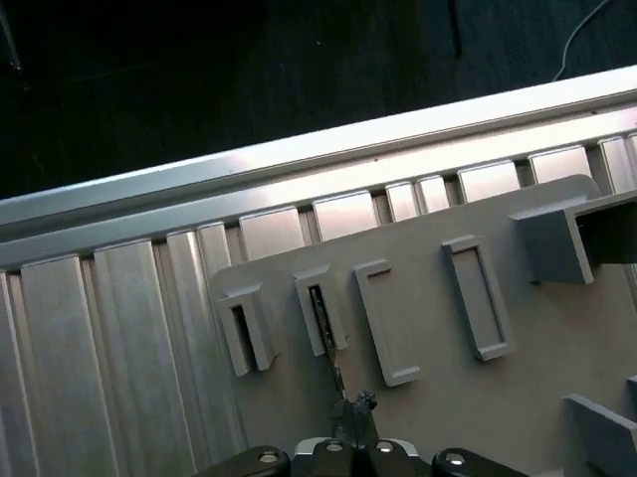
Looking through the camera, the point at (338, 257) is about 20cm away.
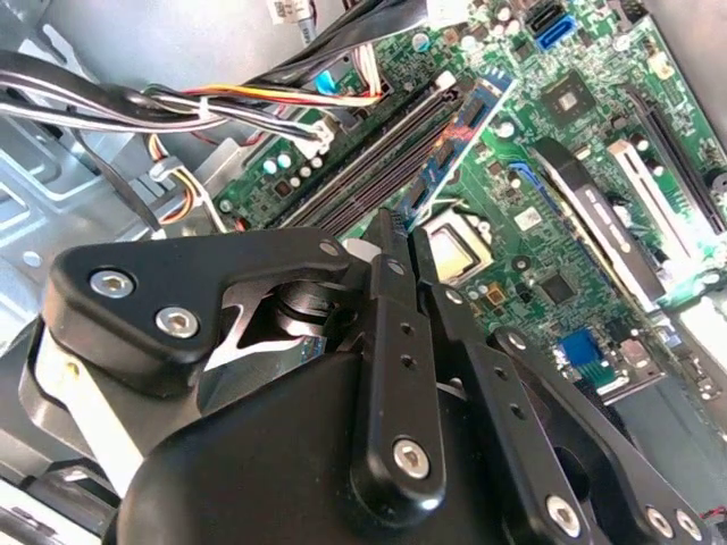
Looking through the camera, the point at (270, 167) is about 26cm away.
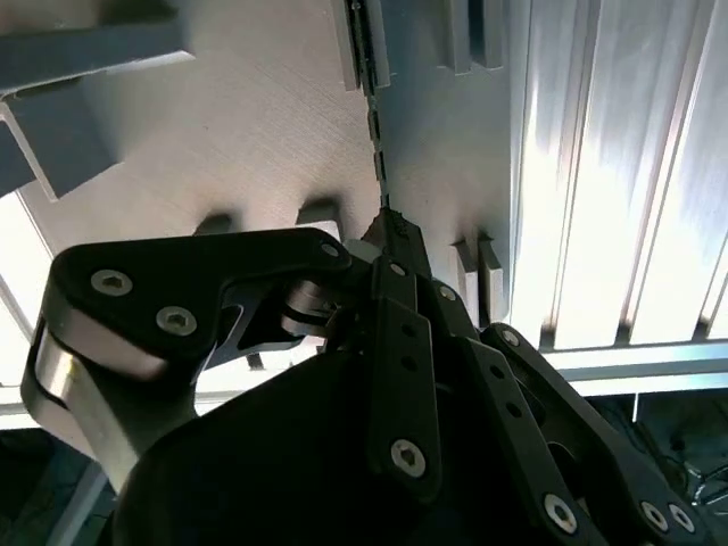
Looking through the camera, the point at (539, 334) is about 24cm away.
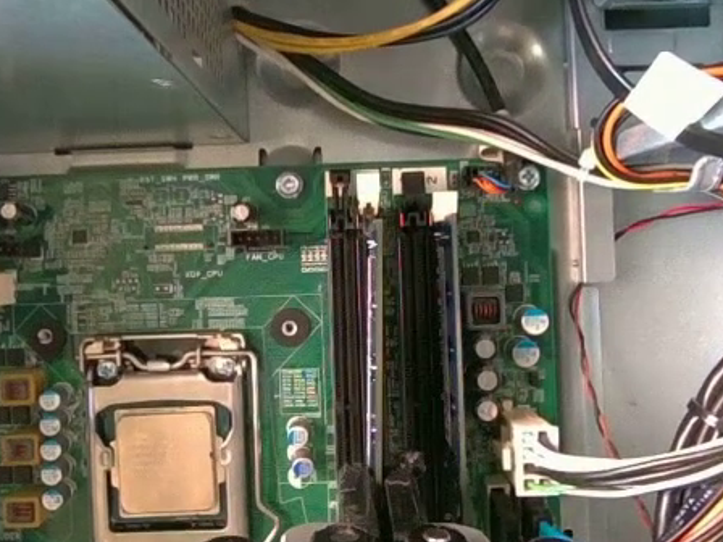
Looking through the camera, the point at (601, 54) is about 14cm away.
